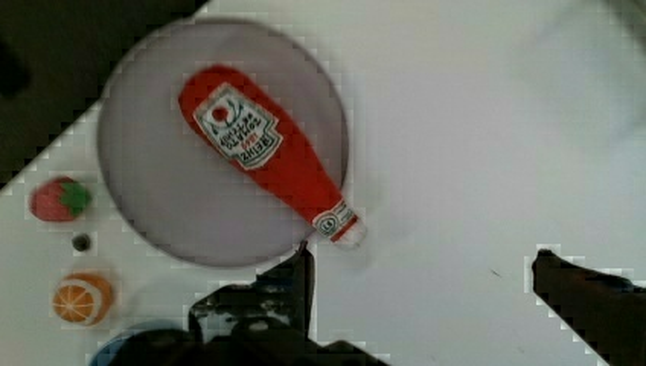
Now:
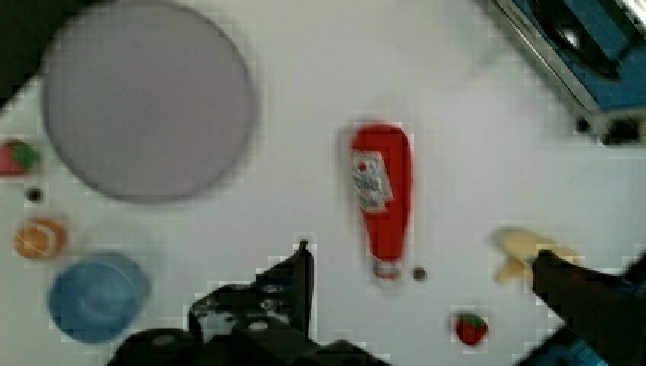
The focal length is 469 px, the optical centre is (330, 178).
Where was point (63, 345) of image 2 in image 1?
out of view
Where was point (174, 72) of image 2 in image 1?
out of view
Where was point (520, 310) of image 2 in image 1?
[442, 286]
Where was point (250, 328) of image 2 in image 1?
on the gripper
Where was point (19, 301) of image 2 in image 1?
out of view
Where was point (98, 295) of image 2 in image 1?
out of view
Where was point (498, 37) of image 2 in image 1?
out of view
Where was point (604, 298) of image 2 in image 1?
on the gripper
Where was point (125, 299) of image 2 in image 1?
out of view
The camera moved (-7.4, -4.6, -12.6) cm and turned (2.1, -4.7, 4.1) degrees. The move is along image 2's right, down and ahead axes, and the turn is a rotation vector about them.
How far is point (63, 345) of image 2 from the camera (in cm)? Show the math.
Same point in image 1: out of view, so can't triangulate
Estimated depth ≈ 55.7 cm
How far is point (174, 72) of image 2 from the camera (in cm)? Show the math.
Same point in image 1: out of view, so can't triangulate
Estimated depth ≈ 52.5 cm
